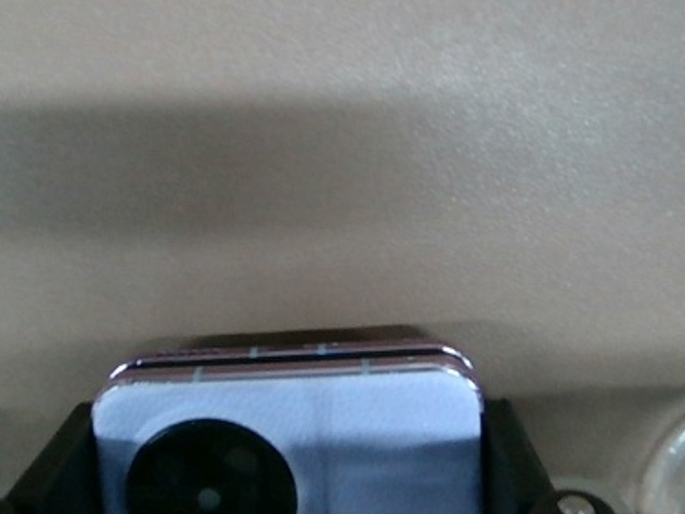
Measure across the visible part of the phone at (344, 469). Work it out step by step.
Physical span ≈ 7.1 cm
Endpoints: (101, 473), (480, 468)
Span in pixels = √((480 − 101)² + (473 − 468)²) = 379 px
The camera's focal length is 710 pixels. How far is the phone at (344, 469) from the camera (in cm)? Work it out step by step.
Depth = focal length × physical span / span in pixels = 710 × 7.1 / 379 = 13.3 cm
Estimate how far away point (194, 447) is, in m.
0.129
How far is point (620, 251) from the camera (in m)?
0.148
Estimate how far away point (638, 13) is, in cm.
14.7
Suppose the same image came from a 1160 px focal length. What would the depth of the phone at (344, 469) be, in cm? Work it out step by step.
Depth = focal length × physical span / span in pixels = 1160 × 7.1 / 379 = 21.7 cm
